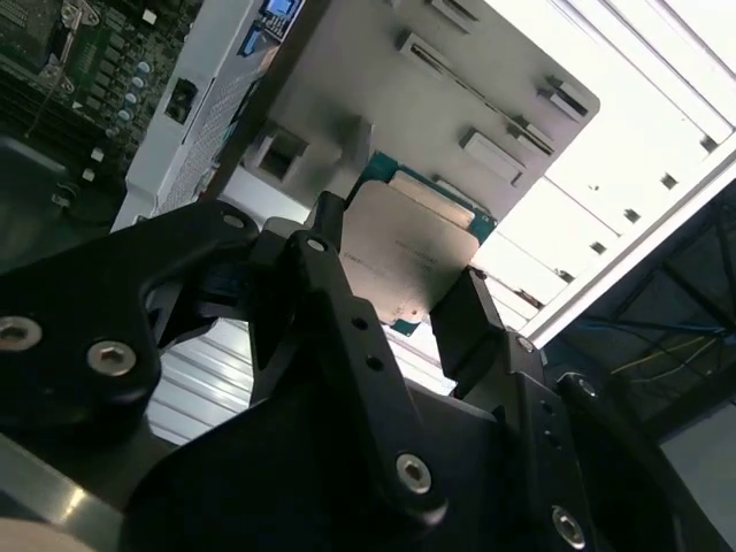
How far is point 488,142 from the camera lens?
1.184 ft

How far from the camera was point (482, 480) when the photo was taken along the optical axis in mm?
75

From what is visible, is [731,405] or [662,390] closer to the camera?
[731,405]

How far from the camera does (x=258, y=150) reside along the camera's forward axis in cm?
34.4

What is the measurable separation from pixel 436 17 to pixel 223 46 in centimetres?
19.6

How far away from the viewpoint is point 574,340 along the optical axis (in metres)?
1.453

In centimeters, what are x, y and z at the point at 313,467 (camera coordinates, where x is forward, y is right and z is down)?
(6.6, -0.8, 2.8)

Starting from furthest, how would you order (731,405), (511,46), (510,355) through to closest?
(731,405) → (511,46) → (510,355)

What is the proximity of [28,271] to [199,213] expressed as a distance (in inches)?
1.49

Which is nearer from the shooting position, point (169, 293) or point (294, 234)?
point (169, 293)

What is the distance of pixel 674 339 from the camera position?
1460 mm

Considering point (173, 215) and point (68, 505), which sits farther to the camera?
point (173, 215)

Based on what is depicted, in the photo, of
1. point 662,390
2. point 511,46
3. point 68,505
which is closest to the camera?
point 68,505

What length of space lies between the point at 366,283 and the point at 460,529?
0.090 meters

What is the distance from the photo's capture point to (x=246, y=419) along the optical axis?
0.224ft

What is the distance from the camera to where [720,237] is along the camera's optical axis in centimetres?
114.2

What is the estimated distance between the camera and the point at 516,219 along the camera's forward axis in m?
0.413

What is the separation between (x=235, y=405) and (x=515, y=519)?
1.689ft

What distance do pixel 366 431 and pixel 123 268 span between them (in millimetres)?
49

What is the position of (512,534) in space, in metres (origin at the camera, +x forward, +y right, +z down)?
(0.067, 0.022, 0.039)

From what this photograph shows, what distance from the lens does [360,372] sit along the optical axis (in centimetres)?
7.4

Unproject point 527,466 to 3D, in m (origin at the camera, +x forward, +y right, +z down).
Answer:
(0.075, 0.027, 0.032)

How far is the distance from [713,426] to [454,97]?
1318 millimetres
